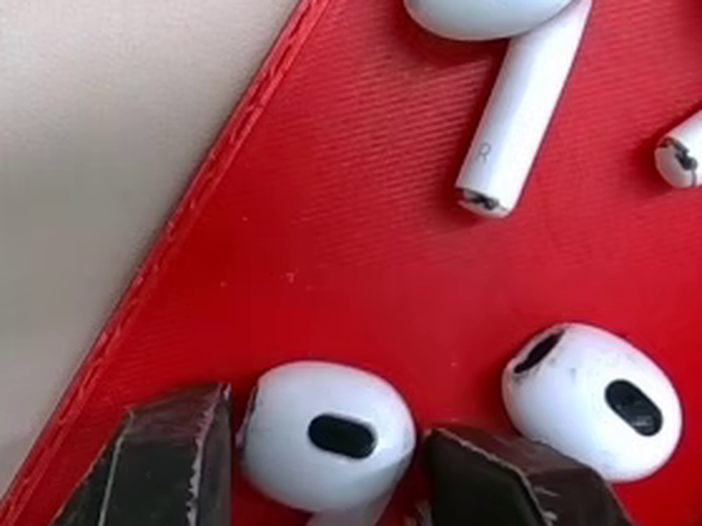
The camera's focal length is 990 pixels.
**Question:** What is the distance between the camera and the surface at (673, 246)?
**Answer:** 10.8 cm.

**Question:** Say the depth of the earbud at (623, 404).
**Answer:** 9.9 cm.

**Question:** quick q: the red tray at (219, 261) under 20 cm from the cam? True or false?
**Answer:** True.

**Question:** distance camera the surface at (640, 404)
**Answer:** 10.0 cm.

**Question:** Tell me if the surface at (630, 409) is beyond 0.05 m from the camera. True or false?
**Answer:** True.

